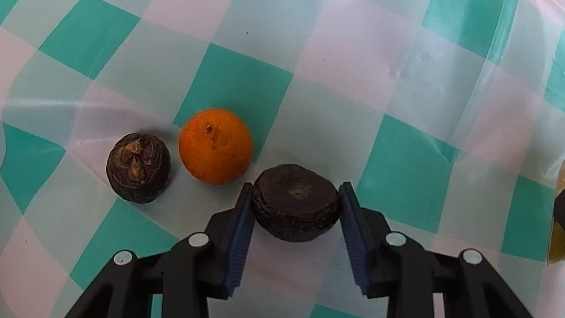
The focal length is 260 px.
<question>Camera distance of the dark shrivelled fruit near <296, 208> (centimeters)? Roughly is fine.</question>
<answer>10</answer>
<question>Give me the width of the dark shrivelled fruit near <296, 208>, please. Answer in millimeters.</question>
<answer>38</answer>
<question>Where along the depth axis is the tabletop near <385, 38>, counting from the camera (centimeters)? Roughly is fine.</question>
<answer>14</answer>
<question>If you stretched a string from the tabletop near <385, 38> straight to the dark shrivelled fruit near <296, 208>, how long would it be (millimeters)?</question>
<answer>106</answer>
